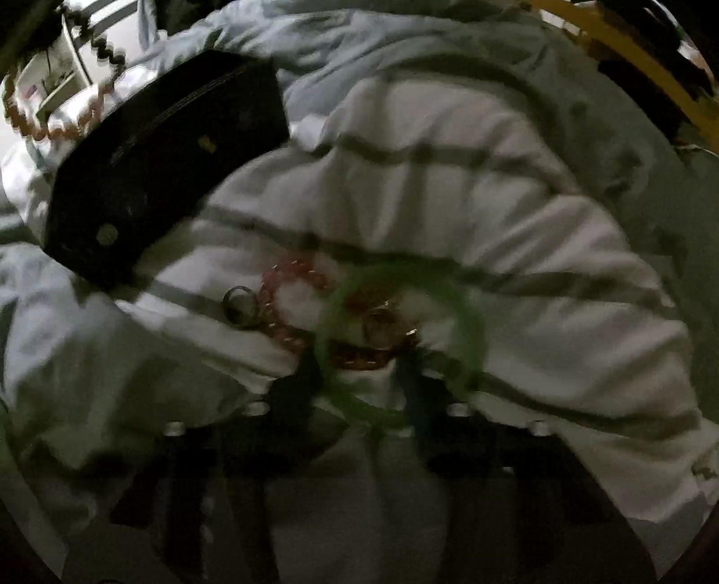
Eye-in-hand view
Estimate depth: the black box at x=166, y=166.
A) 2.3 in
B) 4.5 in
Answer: B) 4.5 in
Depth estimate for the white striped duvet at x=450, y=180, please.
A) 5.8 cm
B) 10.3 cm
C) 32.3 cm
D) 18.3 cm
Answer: B) 10.3 cm
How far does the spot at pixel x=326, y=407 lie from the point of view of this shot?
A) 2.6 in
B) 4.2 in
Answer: B) 4.2 in
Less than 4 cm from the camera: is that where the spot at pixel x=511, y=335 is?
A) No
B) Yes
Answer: A) No
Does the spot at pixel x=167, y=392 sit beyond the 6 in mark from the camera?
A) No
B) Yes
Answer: A) No
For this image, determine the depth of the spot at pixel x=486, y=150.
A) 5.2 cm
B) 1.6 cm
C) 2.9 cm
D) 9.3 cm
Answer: D) 9.3 cm
